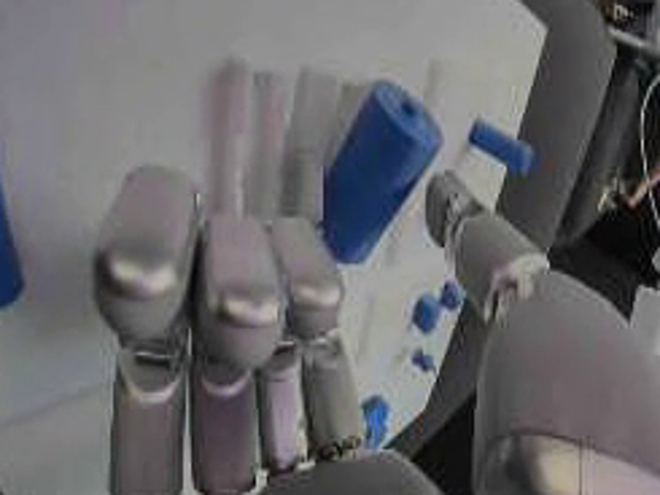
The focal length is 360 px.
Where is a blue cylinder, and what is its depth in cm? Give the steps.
Pixel: (391, 141)
Opposite edges: (336, 152), (406, 198)
Size in pixels = √((406 - 336)² + (198 - 152)²) = 84 px
Real size ≈ 3.4 cm
Distance from the camera = focal length · real size / size in pixels = 360 · 3.4 / 84 = 14.6 cm
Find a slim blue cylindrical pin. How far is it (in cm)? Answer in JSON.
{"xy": [515, 154], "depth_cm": 22.2}
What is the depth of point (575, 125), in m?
0.49
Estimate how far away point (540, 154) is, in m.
0.41
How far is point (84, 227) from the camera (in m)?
0.10
